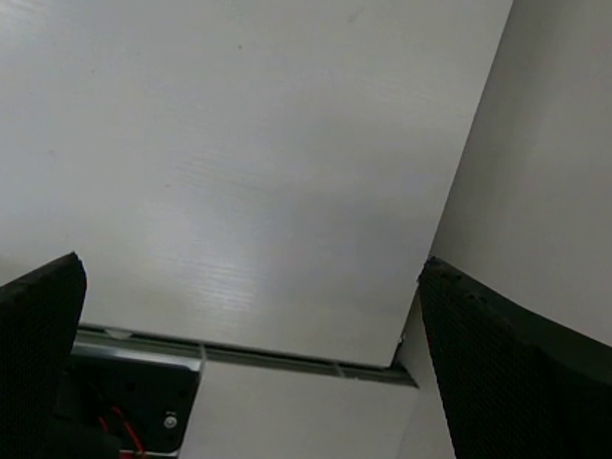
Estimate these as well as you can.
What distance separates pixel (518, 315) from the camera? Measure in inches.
About 4.1 inches

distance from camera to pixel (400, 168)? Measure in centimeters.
About 45.2 centimeters

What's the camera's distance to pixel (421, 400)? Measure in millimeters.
About 509 millimeters

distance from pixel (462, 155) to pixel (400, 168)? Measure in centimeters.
About 5.7 centimeters

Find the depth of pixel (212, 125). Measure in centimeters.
About 40.2 centimeters

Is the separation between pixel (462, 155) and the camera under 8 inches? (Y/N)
N

